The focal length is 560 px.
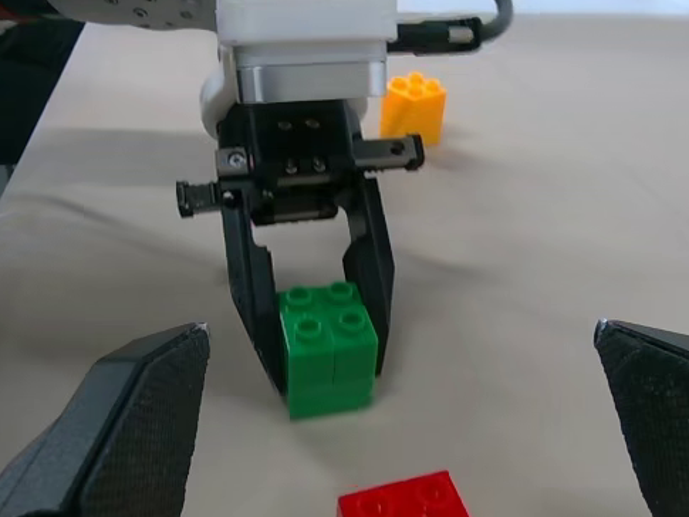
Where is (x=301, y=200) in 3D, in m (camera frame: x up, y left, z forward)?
(0.023, 0.017, 0.226)

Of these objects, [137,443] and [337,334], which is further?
[337,334]

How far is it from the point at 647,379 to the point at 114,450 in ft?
0.250

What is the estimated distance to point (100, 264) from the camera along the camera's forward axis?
0.276m

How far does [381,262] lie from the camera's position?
22.4cm

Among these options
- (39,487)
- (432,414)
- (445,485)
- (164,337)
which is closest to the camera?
(39,487)

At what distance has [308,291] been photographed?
0.210m

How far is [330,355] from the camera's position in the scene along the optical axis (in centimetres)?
19.5

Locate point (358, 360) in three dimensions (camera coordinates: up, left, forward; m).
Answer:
(-0.037, -0.005, 0.201)

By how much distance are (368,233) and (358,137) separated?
0.126 ft

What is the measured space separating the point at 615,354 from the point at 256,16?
121 millimetres

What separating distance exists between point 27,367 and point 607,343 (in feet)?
0.712

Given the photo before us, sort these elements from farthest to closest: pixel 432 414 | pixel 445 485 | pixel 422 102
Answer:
pixel 422 102 → pixel 432 414 → pixel 445 485

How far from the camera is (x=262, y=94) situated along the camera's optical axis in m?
0.167

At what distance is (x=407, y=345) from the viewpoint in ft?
0.776

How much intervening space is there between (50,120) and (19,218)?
0.131 metres

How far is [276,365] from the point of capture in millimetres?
207

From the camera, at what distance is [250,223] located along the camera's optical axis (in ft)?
0.692

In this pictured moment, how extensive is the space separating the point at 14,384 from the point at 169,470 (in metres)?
0.174

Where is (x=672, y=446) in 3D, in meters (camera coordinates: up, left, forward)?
(-0.027, -0.047, 0.079)

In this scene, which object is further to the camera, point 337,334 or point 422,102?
point 422,102

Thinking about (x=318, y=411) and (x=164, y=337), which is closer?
(x=164, y=337)

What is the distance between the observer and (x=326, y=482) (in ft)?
0.611
